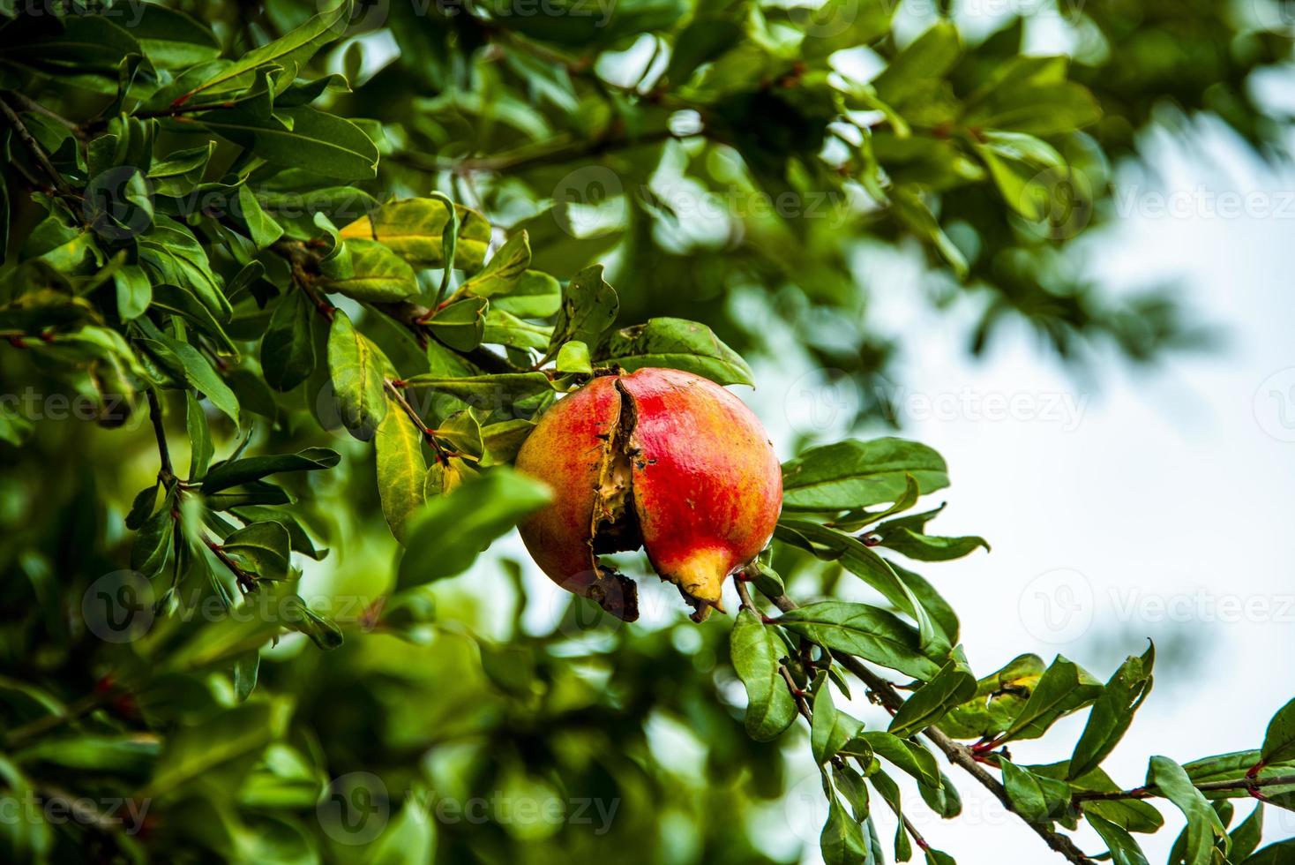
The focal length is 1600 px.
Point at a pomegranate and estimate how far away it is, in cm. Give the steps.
Location: (652, 487)
Endpoints: (522, 526), (781, 477)
Size in pixels = √((781 − 522)² + (526 − 477)²) = 264 px
Actual size ≈ 7.7 cm
Distance from the camera = focal length × actual size / size in pixels = 1600 × 7.7 / 264 = 46.7 cm
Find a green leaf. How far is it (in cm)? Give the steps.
Location: (298, 139)
Endpoints: (194, 116), (377, 160)
Size in pixels = √((377 − 194)² + (160 − 116)²) = 188 px
Actual size ≈ 6.0 cm
Distance from the camera = focal length × actual size / size in pixels = 1600 × 6.0 / 188 = 51.1 cm
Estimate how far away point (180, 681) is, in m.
0.626
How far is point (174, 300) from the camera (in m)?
0.474
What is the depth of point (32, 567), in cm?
66.7
